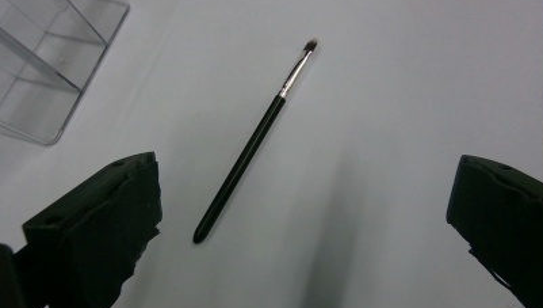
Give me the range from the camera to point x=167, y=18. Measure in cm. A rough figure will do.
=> 23 cm
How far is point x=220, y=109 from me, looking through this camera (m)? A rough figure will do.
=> 0.20 m
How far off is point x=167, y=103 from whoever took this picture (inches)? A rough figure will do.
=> 8 in
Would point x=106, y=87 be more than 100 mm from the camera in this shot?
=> yes
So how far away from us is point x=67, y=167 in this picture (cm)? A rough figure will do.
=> 19 cm
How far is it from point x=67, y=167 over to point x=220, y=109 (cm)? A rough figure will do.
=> 11 cm
